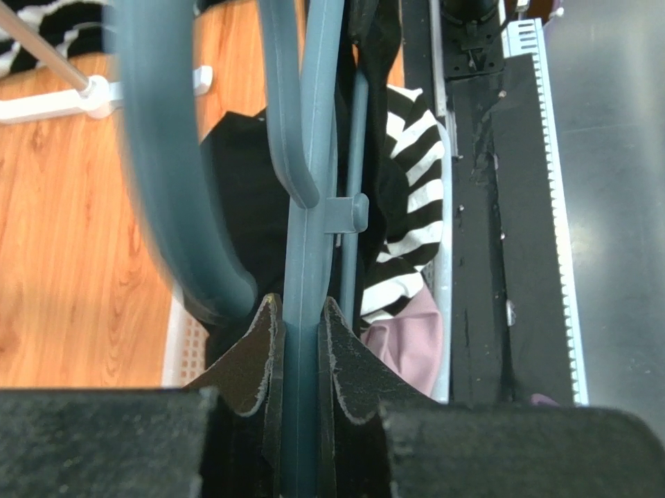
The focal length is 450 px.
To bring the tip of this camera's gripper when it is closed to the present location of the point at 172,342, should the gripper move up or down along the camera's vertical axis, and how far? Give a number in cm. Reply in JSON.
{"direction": "down", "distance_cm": 7.2}

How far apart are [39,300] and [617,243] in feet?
2.349

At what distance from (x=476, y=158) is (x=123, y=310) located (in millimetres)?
480

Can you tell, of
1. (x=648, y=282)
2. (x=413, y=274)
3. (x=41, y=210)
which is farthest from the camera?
(x=41, y=210)

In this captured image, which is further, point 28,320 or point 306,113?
point 28,320

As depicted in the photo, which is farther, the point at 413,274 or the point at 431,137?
the point at 431,137

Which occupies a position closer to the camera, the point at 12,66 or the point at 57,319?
the point at 57,319

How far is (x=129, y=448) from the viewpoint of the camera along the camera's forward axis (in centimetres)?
3.0

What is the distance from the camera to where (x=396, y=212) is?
412 millimetres

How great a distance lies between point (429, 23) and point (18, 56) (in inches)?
24.18

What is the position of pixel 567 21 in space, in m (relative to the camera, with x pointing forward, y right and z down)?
(0.560, 0.284, -0.276)

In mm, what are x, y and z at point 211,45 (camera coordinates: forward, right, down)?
(649, -178, -298)

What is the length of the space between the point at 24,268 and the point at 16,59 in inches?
13.04

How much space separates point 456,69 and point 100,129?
50.5 centimetres

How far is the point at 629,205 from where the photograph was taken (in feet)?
1.623

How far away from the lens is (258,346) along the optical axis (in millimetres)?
97

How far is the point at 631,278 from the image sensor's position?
477mm

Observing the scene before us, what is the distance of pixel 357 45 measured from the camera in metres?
0.177

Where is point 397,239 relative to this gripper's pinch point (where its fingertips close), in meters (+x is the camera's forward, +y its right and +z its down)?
(0.264, 0.068, -0.029)

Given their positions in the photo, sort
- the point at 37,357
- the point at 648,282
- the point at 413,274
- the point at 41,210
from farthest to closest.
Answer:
the point at 41,210 → the point at 37,357 → the point at 648,282 → the point at 413,274

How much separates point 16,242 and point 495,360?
66.0cm

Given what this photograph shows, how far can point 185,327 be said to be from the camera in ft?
1.455

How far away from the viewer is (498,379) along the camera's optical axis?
0.475m

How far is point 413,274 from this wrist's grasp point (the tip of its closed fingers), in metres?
0.226

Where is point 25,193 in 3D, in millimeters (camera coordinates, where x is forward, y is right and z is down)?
(643, -459, -84)

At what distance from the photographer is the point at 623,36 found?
0.543 meters

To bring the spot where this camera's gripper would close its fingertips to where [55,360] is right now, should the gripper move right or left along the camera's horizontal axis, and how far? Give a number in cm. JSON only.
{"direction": "left", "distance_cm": 35.7}
